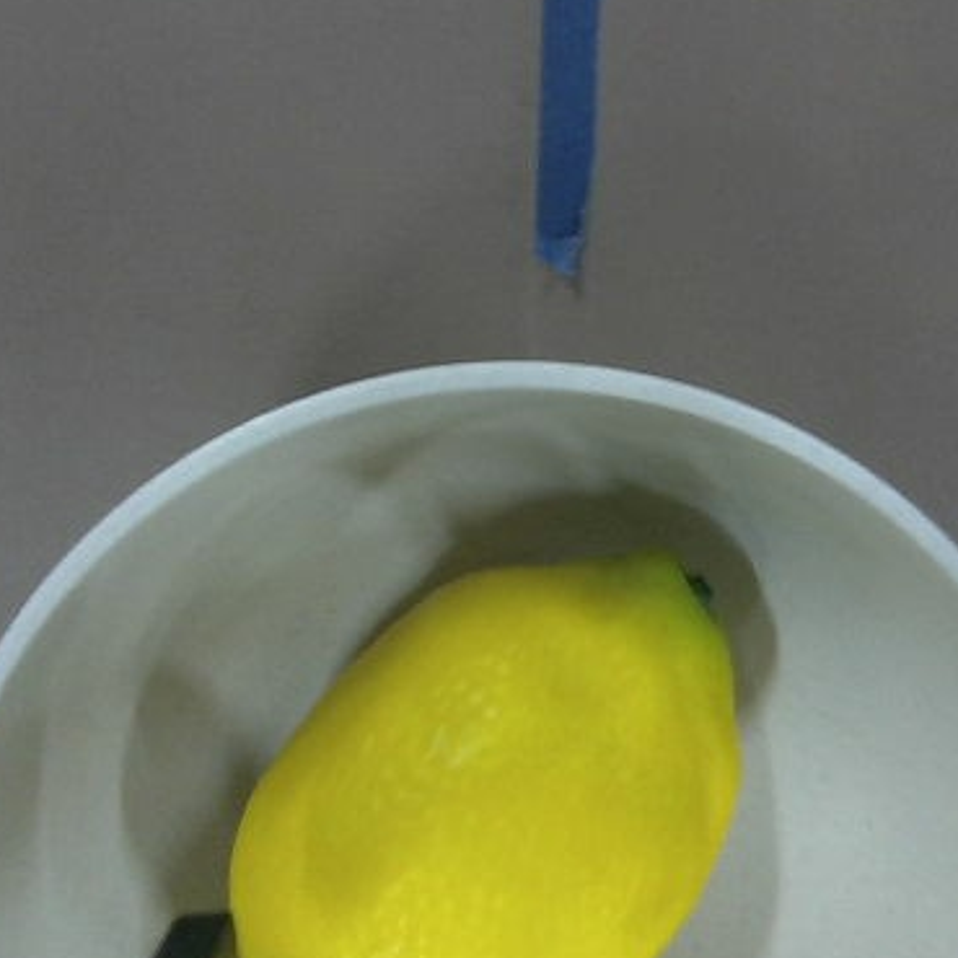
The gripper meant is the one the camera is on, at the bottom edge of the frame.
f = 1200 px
1. The off-white plate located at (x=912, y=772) — how far ahead of the fingertips along the approach axis, in centimeters? Roughly is fine.
approximately 3 centimeters
2. Before approaching the off-white plate, how far must I move horizontally and vertically to be lined up, in centimeters? Roughly is fine.
right by 5 centimeters, then up by 1 centimeter
3. Distance of the lemon from the gripper fingertips, in centimeters? Roughly is fine.
approximately 2 centimeters
